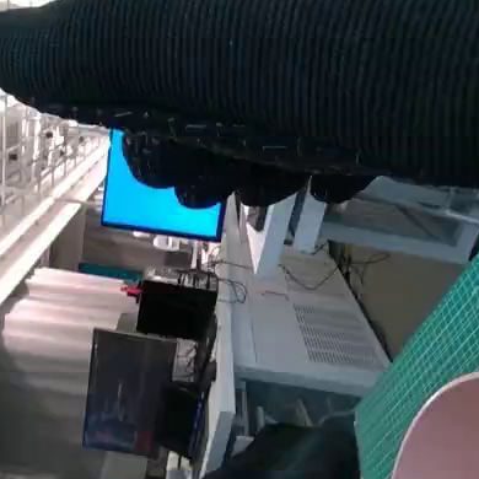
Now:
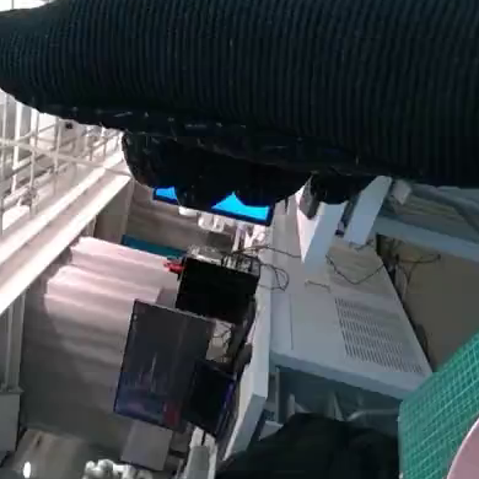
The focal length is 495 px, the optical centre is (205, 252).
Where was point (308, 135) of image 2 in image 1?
on the gripper
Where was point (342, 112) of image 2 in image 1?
on the gripper
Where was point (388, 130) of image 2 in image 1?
on the gripper
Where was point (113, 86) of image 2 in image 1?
on the gripper
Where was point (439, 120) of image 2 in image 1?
on the gripper
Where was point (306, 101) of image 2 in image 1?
on the gripper
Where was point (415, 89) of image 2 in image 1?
on the gripper
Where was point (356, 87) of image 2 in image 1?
on the gripper
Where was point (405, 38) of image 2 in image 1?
on the gripper
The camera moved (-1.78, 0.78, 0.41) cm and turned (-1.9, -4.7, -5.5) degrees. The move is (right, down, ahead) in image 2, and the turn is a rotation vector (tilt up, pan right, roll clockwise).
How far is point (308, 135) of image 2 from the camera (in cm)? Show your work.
Match in image 1: it moves with the camera, so can't triangulate
Depth: about 7.0 cm
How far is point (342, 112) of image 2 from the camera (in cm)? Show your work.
Match in image 1: it moves with the camera, so can't triangulate
Depth: about 6.7 cm
